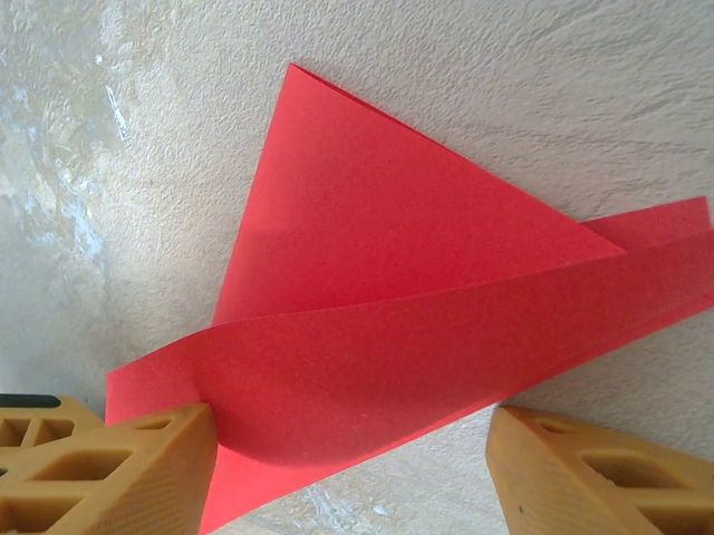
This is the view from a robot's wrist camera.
- Camera distance of the point at <389, 147> (cm)? Leave out the unit.
= 7.8
- depth from camera for the point at <257, 468>
Use cm. Leave out the unit.
= 10.7
- how far apart the point at <257, 468> and the point at <389, 147>
Use cm. Leave out the unit.
= 8.2
- Depth reading at the point at <248, 112> (cm)? Leave out the unit.
= 9.1
